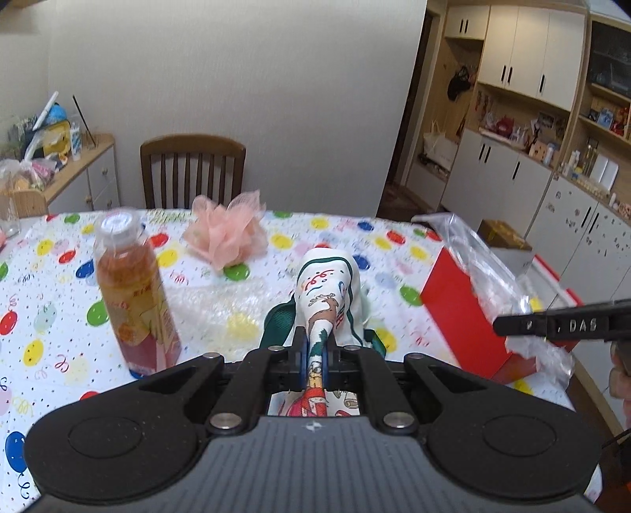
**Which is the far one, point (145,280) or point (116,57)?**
point (116,57)

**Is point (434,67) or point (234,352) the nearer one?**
point (234,352)

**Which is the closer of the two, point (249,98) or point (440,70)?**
point (249,98)

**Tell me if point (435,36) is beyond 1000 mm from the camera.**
yes

